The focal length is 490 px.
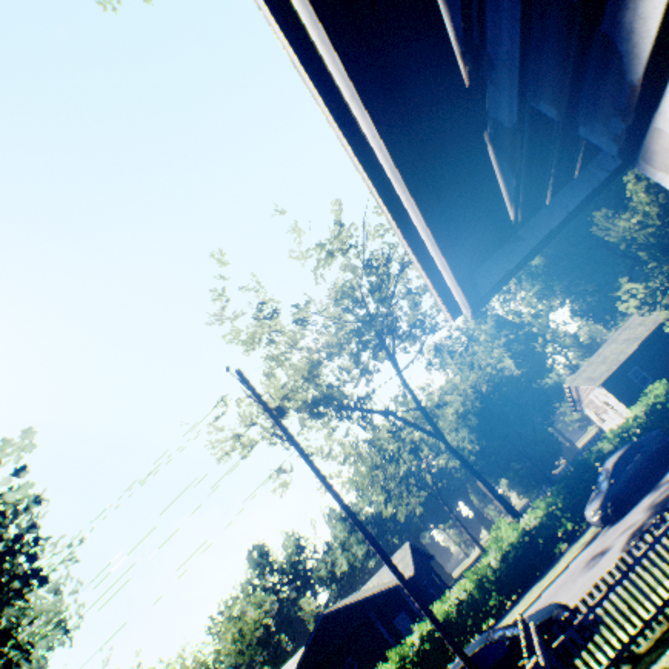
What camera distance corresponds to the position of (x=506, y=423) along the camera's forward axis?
61873mm

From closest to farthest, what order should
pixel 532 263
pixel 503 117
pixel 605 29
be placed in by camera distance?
1. pixel 605 29
2. pixel 503 117
3. pixel 532 263

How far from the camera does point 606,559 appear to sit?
1598 centimetres

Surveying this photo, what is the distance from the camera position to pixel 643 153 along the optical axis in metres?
1.54

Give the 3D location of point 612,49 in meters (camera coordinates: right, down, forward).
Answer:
(0.83, -0.84, 1.35)

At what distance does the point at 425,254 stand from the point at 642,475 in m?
21.8

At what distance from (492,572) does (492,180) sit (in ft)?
85.0

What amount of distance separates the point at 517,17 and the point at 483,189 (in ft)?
3.20

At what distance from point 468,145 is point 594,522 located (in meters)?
21.9

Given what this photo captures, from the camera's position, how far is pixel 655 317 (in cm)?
3762

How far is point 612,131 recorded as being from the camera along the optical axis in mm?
1583

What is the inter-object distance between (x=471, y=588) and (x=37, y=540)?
64.3 feet

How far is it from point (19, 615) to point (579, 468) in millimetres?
24530

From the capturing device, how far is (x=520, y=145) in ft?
6.86

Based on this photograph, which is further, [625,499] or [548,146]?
[625,499]

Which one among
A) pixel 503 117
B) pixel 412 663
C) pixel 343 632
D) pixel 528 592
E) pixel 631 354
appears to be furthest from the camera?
pixel 631 354

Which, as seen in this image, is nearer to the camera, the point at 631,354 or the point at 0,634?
the point at 0,634

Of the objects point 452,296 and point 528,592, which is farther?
point 528,592

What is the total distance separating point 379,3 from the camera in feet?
5.72

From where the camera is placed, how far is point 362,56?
5.54ft

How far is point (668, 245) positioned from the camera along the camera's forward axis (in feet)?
40.6

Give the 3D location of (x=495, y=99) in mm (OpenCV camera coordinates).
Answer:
(691, -1000, 1991)

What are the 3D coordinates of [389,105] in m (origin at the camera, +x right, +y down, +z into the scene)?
(0.22, -0.88, 1.84)
